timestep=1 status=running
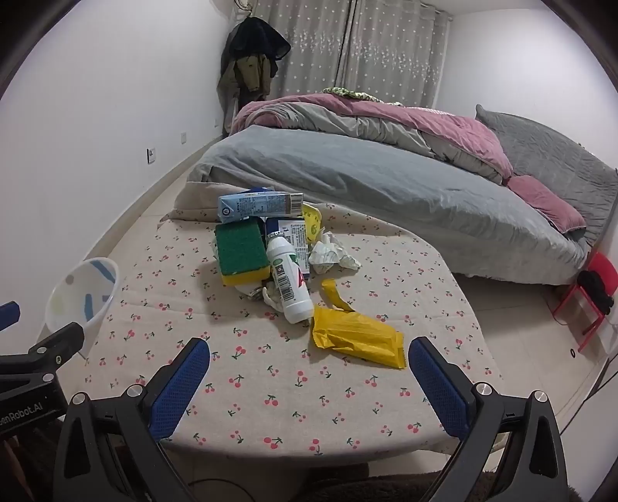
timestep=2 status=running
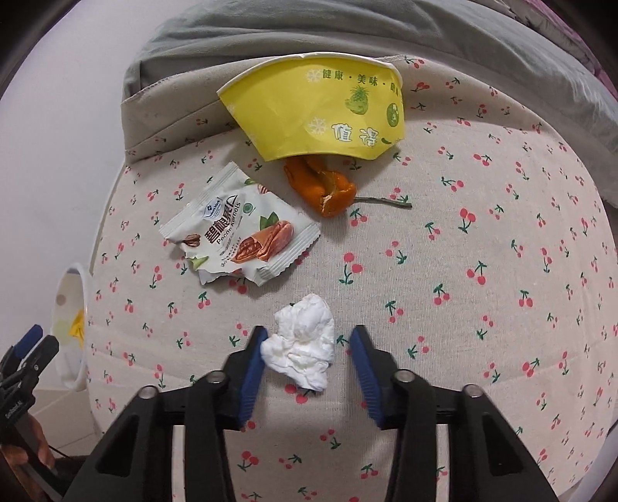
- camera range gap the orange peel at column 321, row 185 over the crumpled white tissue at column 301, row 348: 2.7 centimetres
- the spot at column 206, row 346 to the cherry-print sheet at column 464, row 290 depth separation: 2.1 centimetres
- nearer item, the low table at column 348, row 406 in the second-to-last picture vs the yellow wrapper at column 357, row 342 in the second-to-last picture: the low table
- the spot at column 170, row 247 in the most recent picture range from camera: 16.7 centimetres
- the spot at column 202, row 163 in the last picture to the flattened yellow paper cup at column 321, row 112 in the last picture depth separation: 7.0 centimetres
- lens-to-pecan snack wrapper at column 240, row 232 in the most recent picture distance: 15.0 centimetres
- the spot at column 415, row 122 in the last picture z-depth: 15.5 centimetres
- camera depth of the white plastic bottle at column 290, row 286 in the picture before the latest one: 27.6 centimetres
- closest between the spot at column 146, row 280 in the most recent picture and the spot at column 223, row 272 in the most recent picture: the spot at column 223, row 272 in the most recent picture
